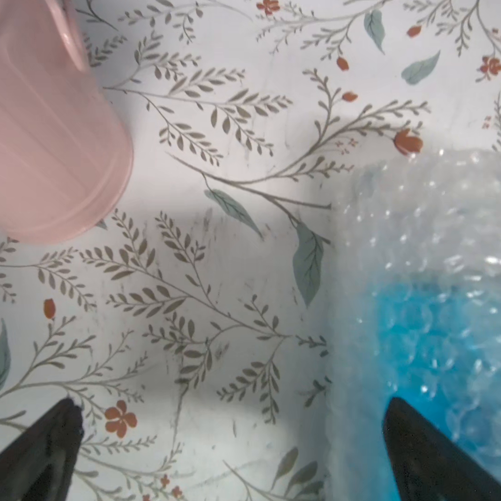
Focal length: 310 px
Approach-axis distance from fingertips to the bubble wrap seen at (x=459, y=317), please. Roughly is fine.
13 millimetres
lateral/vertical alignment correction for the bubble wrap seen at (x=459, y=317)
1) right: 71 millimetres / down: 24 millimetres 2) left: 71 millimetres / up: 24 millimetres 3) left: 71 millimetres / down: 24 millimetres 4) right: 71 millimetres / up: 24 millimetres
4
